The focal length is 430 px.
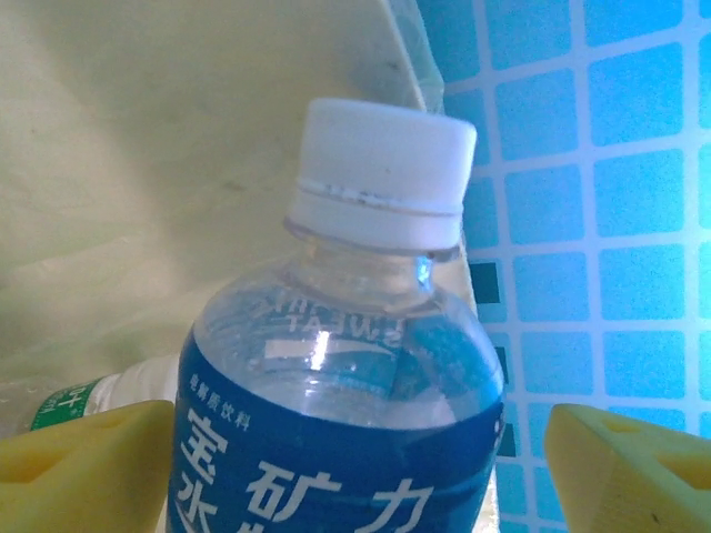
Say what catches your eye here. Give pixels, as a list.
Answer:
- green-labelled bottle (67, 402)
- yellowish bag (167, 133)

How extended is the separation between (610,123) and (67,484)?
200 mm

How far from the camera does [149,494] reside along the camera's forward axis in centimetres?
8.2

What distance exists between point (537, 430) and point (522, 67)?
171 mm

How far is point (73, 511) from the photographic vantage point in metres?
0.06

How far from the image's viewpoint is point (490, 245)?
0.661 ft

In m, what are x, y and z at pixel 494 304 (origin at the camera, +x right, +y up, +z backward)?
(0.067, -0.019, -0.208)

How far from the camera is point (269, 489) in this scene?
70 millimetres

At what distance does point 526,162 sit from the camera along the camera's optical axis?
0.610ft

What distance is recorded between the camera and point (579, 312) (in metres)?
0.19

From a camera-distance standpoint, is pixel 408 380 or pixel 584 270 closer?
pixel 408 380

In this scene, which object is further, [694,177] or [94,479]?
[694,177]

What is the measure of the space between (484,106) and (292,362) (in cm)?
15.6

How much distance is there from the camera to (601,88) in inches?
6.62

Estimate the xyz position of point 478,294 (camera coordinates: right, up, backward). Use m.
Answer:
(0.060, -0.014, -0.210)

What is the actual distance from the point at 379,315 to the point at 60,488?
54 mm

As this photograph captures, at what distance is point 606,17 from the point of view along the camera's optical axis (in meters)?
0.16

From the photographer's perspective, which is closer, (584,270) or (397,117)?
(397,117)
